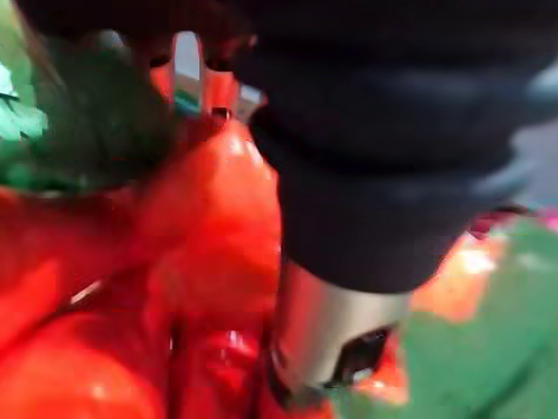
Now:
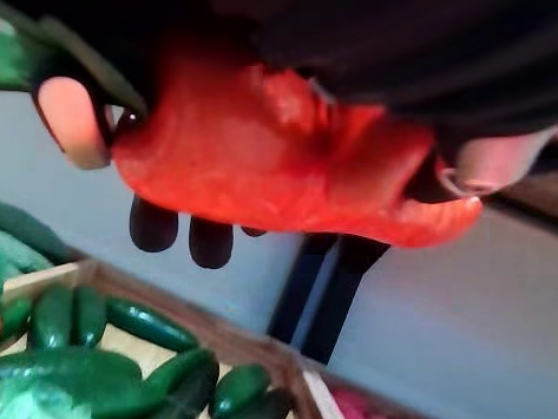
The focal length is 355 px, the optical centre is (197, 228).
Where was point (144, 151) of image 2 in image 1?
moved
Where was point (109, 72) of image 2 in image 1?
moved
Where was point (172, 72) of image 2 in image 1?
moved
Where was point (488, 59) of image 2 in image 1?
on the gripper
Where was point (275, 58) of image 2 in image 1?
on the gripper
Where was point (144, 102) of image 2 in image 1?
moved
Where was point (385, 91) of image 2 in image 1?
on the gripper
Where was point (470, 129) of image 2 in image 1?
on the gripper
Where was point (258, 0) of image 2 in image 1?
on the gripper
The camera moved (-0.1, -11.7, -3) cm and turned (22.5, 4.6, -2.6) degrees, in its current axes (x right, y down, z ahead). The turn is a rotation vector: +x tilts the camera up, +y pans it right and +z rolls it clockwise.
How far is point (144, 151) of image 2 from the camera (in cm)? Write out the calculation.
Match in image 1: it moved, so can't triangulate
Depth by eye ~ 9.9 cm
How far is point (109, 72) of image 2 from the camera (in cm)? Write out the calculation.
Match in image 1: it moved, so can't triangulate
Depth by eye ~ 8.9 cm
